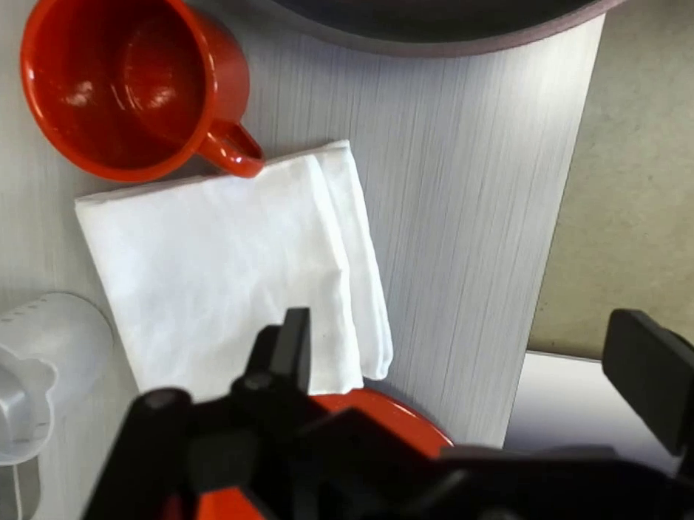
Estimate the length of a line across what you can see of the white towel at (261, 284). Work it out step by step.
Physical size: about 16.8 cm
Endpoints: (114, 316), (375, 260)
Apparent size = sqrt((375 - 114)^2 + (316 - 260)^2) = 267 px
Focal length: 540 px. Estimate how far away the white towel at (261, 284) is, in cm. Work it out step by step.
Depth = focal length * physical size / apparent size = 540 * 16.8 / 267 = 34.0 cm
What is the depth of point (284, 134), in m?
0.32
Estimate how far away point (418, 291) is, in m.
0.34
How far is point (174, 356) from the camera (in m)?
0.35
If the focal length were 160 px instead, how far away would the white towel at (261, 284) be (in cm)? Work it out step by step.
Depth = focal length * physical size / apparent size = 160 * 16.8 / 267 = 10.1 cm
